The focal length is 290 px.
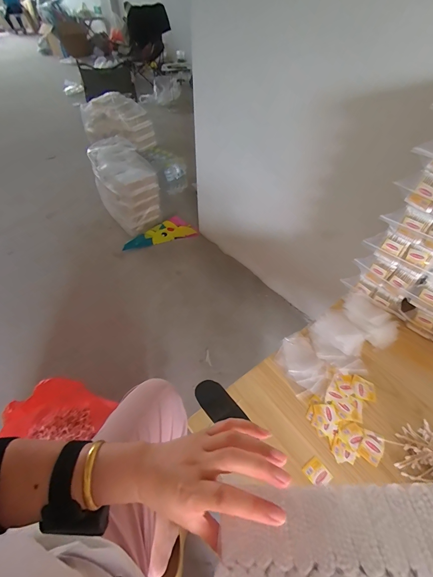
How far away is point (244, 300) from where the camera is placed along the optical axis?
1555mm

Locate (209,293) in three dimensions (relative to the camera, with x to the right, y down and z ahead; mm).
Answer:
(-39, 25, 1598)

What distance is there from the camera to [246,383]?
67.1 centimetres

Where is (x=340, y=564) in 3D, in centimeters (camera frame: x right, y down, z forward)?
(9.4, 20.8, 22.6)

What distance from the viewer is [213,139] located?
138.6 centimetres

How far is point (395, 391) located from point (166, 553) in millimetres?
694

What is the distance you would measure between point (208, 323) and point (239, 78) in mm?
1114

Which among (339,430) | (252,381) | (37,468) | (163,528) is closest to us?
(37,468)

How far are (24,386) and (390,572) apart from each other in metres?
1.416

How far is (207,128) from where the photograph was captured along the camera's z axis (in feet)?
4.414

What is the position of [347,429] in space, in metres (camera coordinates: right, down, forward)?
(0.266, 0.284, 0.596)

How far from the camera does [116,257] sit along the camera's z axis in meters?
1.674

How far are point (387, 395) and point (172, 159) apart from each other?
2083 millimetres

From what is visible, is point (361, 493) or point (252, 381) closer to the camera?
point (361, 493)

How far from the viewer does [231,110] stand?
129.1cm

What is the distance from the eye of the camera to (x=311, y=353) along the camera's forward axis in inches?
27.88

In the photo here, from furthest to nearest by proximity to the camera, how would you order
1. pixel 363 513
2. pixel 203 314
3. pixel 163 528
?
1. pixel 203 314
2. pixel 163 528
3. pixel 363 513

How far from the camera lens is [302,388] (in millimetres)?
656

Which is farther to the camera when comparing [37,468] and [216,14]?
[216,14]

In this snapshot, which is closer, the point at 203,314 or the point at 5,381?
the point at 5,381

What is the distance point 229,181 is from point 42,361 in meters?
1.206

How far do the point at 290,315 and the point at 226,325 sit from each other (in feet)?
1.046

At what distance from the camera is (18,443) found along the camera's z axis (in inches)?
13.48
